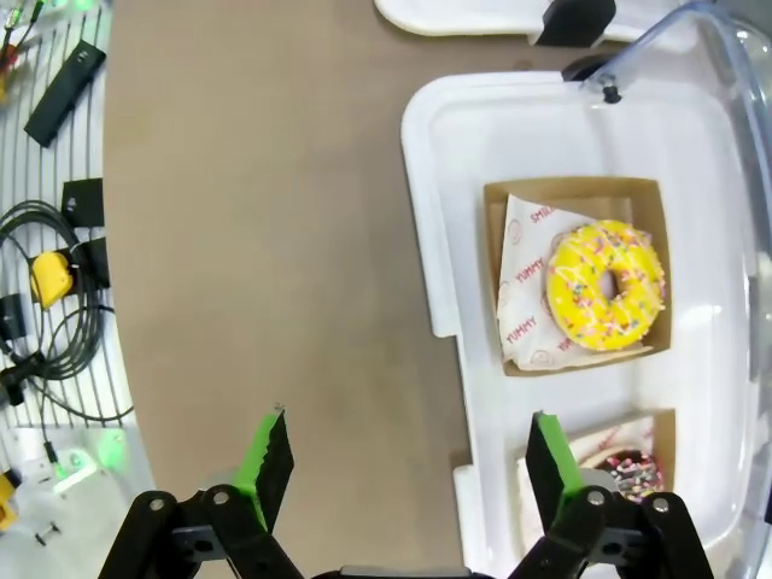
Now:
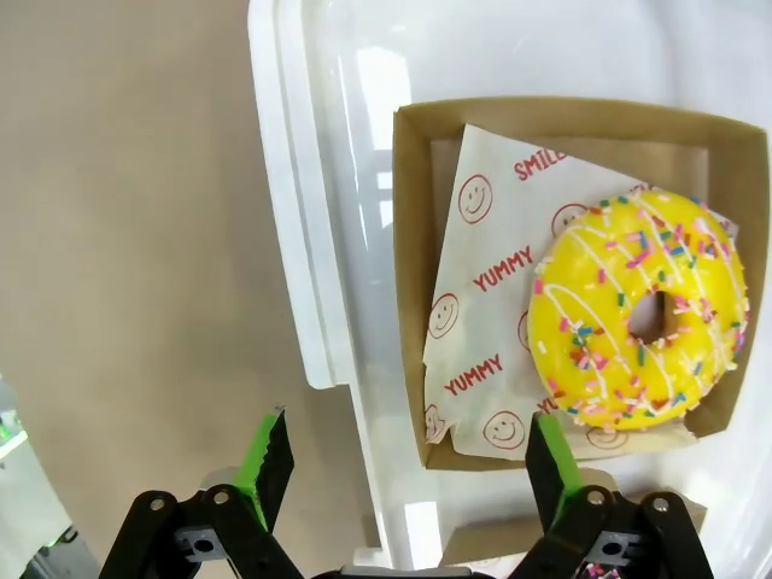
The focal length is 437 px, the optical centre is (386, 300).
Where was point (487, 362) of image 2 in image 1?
[528, 321]
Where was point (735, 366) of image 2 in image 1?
[663, 307]
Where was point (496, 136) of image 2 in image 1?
[522, 200]
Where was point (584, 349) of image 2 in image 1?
[579, 296]
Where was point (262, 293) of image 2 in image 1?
[394, 292]
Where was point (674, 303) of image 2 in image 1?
[621, 274]
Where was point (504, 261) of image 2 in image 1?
[529, 266]
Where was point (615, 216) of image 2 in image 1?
[584, 232]
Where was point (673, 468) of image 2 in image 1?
[647, 395]
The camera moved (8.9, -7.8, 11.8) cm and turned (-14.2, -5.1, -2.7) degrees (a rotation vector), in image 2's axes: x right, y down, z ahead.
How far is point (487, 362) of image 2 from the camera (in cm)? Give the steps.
Same point in image 1: (528, 321)
Lens distortion: small
With the camera's turn undone = (528, 321) rotated by (14.2, 5.1, 2.7) degrees = (577, 218)
Parallax in y = 218 − 362 = -144 px
Pixels from centre = 218 − 300 = -82 px
Depth = (focal length × move down − pixels from centre × move ahead) ÷ parallax = (437 × (-7.8) − (-82) × 11.8) ÷ (-144) = (-3408.6 − (-967.6)) ÷ (-144) = -2441 ÷ (-144) = 17.0 cm
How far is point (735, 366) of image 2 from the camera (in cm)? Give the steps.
Same point in image 1: (663, 307)
Lens distortion: too large to triangulate
Depth by eye ≈ 13.6 cm
